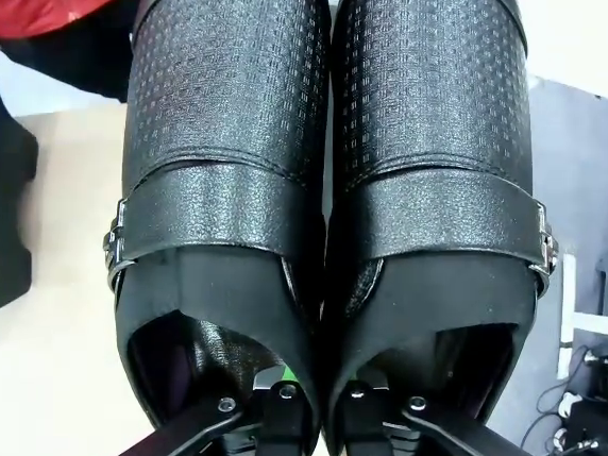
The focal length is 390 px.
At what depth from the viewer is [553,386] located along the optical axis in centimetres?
117.6

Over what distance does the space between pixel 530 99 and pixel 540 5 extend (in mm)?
1037

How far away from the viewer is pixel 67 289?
0.333 meters

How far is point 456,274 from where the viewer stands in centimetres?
9.5

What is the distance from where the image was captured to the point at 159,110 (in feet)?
0.373

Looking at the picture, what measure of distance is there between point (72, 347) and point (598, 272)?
1.687 meters

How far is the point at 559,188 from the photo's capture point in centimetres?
123.3

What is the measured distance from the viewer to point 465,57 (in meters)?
0.104

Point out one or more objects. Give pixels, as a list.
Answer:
- shoes (328, 179)

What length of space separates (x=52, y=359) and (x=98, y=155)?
0.720ft

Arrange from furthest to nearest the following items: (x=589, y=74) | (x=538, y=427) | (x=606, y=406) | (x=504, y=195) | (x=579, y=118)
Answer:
(x=579, y=118) > (x=538, y=427) > (x=606, y=406) > (x=589, y=74) > (x=504, y=195)

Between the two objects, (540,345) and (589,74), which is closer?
(589,74)

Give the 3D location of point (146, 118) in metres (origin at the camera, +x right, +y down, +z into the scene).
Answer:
(-0.052, -0.036, 0.117)

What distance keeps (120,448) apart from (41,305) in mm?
170

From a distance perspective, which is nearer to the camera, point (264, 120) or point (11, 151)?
point (264, 120)

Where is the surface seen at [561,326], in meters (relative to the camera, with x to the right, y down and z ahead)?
(0.974, 0.367, 1.186)

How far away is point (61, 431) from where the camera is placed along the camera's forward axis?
32.0 cm

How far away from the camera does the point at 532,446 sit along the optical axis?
3.776 feet
